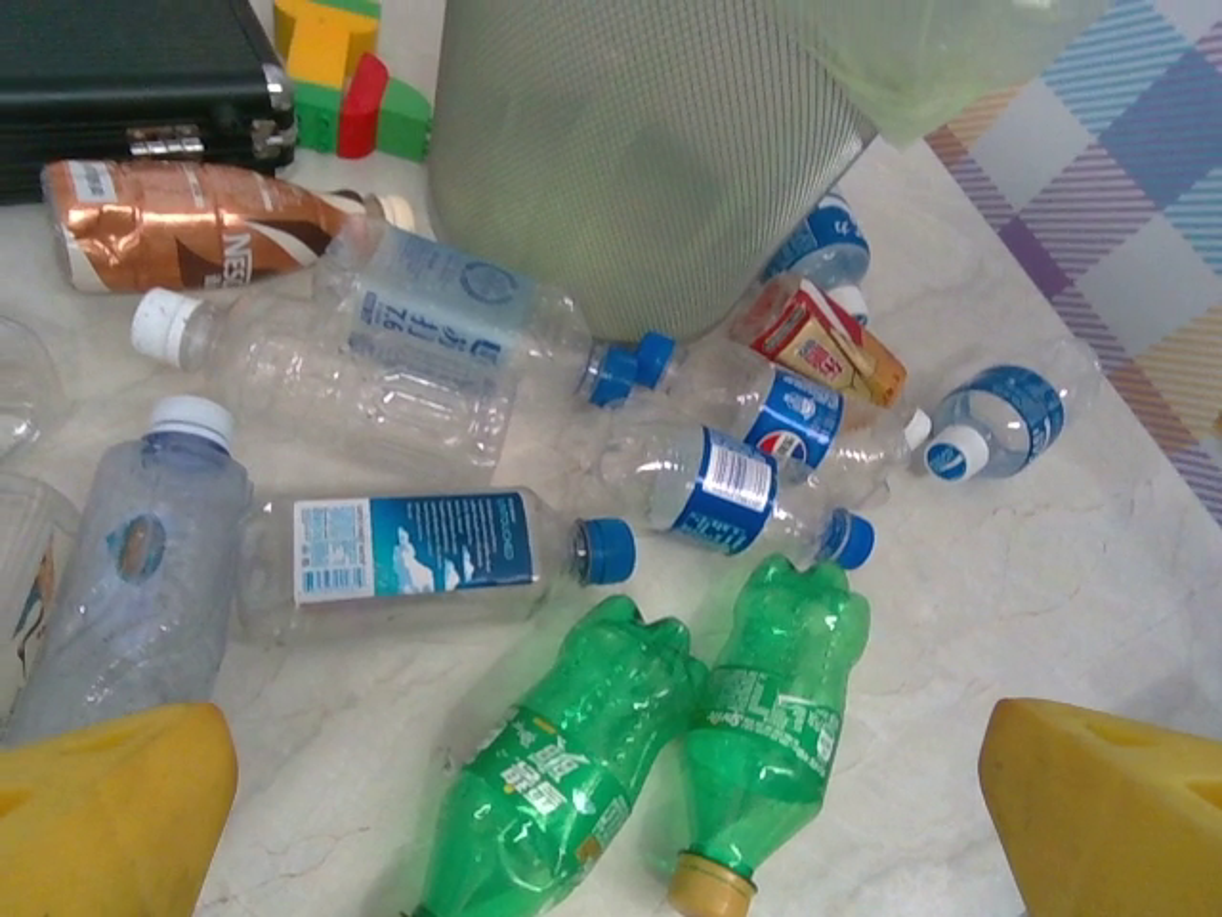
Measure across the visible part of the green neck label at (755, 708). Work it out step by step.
Physical size ~ 5.7 cm
Edges: (707, 688), (838, 743)
Size in the image = sqrt((838 - 707)**2 + (743 - 688)**2) = 142 px
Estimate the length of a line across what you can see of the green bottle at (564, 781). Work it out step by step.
Physical size ~ 5.6 cm
Edges: (496, 730), (621, 824)
Size in the image = sqrt((621 - 496)**2 + (824 - 730)**2) = 156 px
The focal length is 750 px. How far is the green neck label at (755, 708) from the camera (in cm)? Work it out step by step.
Distance from the camera = focal length * physical size / size in the image = 750 * 5.7 / 142 = 30.1 cm
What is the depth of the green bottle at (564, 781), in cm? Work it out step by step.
Distance from the camera = focal length * physical size / size in the image = 750 * 5.6 / 156 = 26.9 cm
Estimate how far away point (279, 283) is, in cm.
37.9
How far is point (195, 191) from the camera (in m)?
0.334
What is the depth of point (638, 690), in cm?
28.9
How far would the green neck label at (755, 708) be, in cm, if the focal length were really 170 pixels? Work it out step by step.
Distance from the camera = focal length * physical size / size in the image = 170 * 5.7 / 142 = 6.8 cm
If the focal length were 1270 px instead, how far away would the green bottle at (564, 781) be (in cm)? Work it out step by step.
Distance from the camera = focal length * physical size / size in the image = 1270 * 5.6 / 156 = 45.6 cm
